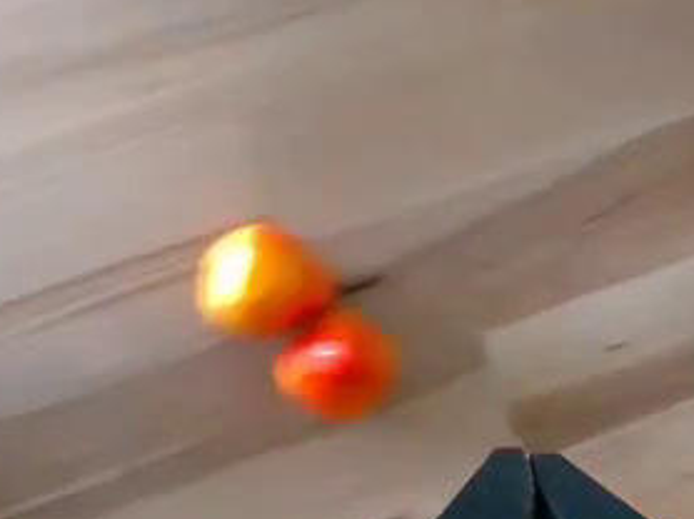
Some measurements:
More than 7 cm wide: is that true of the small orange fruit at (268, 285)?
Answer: No.
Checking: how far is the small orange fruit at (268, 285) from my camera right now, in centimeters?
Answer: 21.0 cm.
